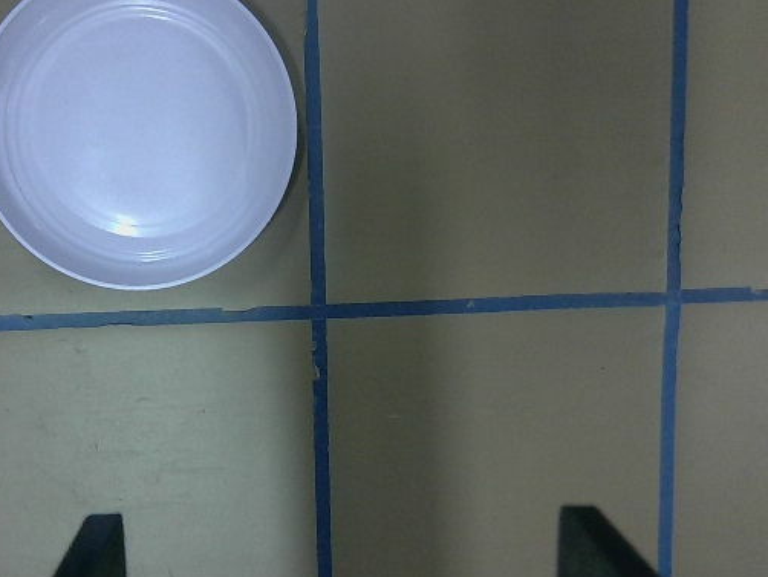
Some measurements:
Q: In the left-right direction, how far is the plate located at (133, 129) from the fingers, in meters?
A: I'd say 0.110 m to the left.
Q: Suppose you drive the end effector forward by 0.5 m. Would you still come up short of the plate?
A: nope
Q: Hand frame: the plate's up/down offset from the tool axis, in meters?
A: It's 0.114 m up.
